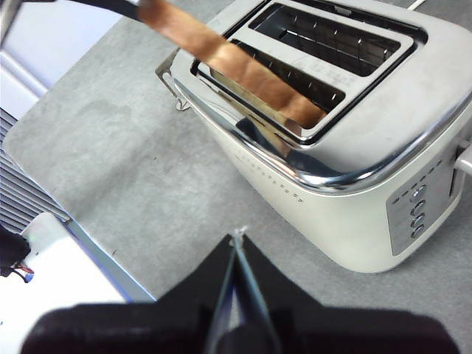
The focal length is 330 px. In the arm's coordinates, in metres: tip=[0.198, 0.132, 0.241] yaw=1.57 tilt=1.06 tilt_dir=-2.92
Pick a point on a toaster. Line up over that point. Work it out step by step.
Toaster: pixel (346, 155)
Where the gripper would land: (331, 349)
Error right in the image ≈ 0.048 m
Error up in the image ≈ 0.068 m
Image right, in the arm's axes = (cos(yaw), sin(yaw)) = (cos(1.57), sin(1.57)) = (0.001, 1.000)
Image up, in the arm's axes = (-sin(yaw), cos(yaw)) = (-1.000, 0.001)
Move = error right × image right + error up × image up = 0.048 × (0.001, 1.000) + 0.068 × (-1.000, 0.001) = (-0.068, 0.048) m
New position = tip + move = (0.198, 0.132) + (-0.068, 0.048) = (0.130, 0.180) m
Distance to move = √((-0.068)² + 0.048²) = 0.083 m
Already lined up (within 0.02 m)? 0.083 ≥ 0.02, so no
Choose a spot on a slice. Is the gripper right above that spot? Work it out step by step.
Slice: pixel (236, 70)
Where the gripper would land: (331, 349)
Error right in the image ≈ -0.007 m
Error up in the image ≈ 0.122 m
Image right, in the arm's axes = (cos(yaw), sin(yaw)) = (cos(1.57), sin(1.57)) = (0.001, 1.000)
Image up, in the arm's axes = (-sin(yaw), cos(yaw)) = (-1.000, 0.001)
Move = error right × image right + error up × image up = -0.007 × (0.001, 1.000) + 0.122 × (-1.000, 0.001) = (-0.122, -0.007) m
New position = tip + move = (0.198, 0.132) + (-0.122, -0.007) = (0.076, 0.125) m
Distance to move = √((-0.122)² + (-0.007)²) = 0.122 m
Lined up (within 0.02 m)? 0.122 ≥ 0.02, so no
